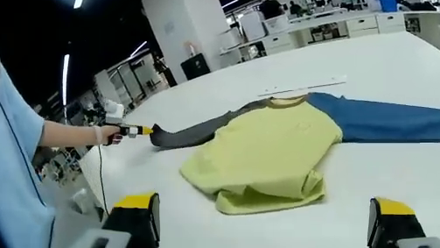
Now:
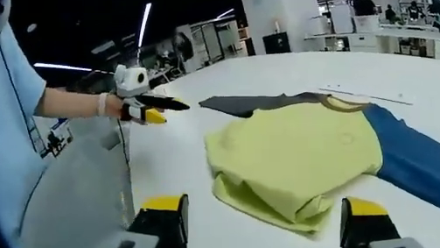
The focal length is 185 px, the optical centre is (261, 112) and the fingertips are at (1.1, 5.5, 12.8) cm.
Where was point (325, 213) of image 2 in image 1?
[322, 180]
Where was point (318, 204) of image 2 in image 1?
[315, 175]
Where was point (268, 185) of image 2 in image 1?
[268, 179]
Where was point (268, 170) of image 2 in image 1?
[259, 171]
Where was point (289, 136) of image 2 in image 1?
[257, 141]
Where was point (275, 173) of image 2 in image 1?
[266, 171]
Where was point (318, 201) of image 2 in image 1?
[313, 174]
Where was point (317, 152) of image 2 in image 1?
[287, 144]
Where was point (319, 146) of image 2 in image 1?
[287, 139]
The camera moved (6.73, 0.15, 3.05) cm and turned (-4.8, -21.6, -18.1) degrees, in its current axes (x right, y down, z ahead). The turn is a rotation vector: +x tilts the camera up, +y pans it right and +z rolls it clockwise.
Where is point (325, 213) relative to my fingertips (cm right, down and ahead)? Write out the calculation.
Match in image 1: (322, 180)
Lens distortion: too large to triangulate
Depth ~ 17.9 cm
Right of the camera ~ 7.3 cm
Down from the camera ~ 11.5 cm
From the fingertips = (right, down, depth) - fingertips = (7.3, 11.5, 17.9) - (1.1, 5.5, 12.8) = (6.2, 6.0, 5.1) cm
Would the fingertips close on that exact spot? no
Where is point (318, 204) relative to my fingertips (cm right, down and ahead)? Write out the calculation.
Match in image 1: (315, 175)
Lens distortion: too large to triangulate
Depth ~ 17.8 cm
Right of the camera ~ 6.3 cm
Down from the camera ~ 10.1 cm
From the fingertips = (right, down, depth) - fingertips = (6.3, 10.1, 17.8) - (1.1, 5.5, 12.8) = (5.2, 4.6, 5.0) cm
Would the fingertips close on that exact spot? no
